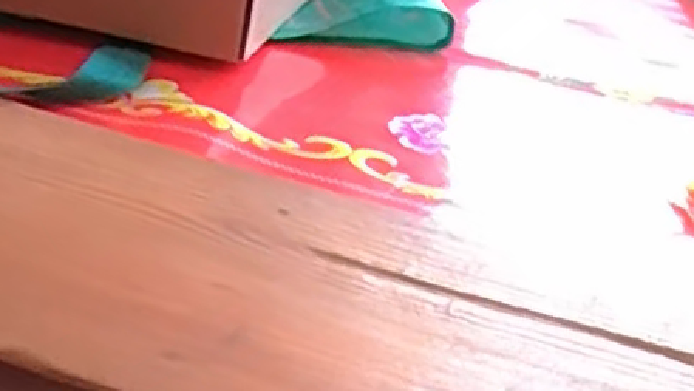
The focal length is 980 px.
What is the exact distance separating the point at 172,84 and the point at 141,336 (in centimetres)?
22.9

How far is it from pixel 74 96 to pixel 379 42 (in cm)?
21.9

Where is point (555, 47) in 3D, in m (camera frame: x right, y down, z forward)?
(0.155, -0.110, 0.709)

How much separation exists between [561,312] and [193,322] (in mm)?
129

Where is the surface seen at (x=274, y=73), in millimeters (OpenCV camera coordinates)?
(-43, -73, 582)

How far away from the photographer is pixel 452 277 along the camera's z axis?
0.367 meters

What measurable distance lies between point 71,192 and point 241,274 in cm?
7.7

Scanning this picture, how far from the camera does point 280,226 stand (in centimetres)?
37.9

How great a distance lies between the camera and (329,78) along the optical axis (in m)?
0.620

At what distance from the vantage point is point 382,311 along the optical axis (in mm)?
342

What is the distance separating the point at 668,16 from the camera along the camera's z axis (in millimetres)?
818

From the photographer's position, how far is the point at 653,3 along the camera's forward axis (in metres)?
0.845

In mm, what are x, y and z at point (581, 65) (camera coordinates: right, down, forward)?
(168, -92, 682)

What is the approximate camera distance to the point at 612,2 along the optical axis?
0.830 m

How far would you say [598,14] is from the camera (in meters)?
0.796

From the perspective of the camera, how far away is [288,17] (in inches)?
24.68
